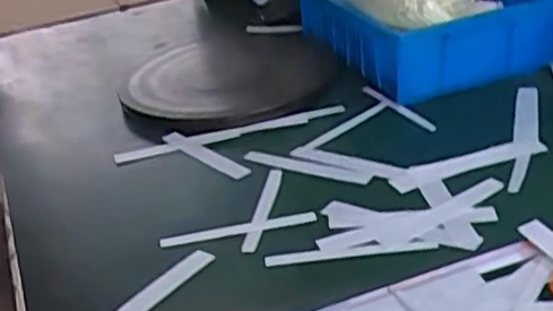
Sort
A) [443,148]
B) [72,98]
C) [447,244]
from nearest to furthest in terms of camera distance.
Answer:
[447,244], [443,148], [72,98]

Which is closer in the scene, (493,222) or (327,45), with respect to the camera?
(493,222)

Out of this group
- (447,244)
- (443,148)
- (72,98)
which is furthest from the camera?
(72,98)

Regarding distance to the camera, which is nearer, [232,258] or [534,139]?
[232,258]

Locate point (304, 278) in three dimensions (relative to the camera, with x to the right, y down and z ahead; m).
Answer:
(0.016, 0.068, 0.392)

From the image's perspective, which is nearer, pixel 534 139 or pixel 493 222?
pixel 493 222

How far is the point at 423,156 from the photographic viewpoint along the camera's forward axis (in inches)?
19.59

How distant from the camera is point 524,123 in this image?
1.726 ft

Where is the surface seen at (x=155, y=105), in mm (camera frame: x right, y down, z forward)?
(-102, -42, 598)

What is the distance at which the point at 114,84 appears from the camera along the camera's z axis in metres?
0.674

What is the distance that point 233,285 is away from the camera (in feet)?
1.288

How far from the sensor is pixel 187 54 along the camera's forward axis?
28.14 inches

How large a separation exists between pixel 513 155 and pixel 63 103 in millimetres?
402

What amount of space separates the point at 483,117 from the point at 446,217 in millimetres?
136

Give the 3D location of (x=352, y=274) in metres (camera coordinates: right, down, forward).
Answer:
(0.041, 0.065, 0.391)

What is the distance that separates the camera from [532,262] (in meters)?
0.398

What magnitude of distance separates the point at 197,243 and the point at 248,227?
3.3 cm

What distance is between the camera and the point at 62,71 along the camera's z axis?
753 millimetres

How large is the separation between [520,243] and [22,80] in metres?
0.535

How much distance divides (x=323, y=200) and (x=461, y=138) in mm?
117

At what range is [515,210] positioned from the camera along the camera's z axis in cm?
43.0

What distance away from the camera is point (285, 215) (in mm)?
449

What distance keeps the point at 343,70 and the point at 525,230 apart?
0.930 feet
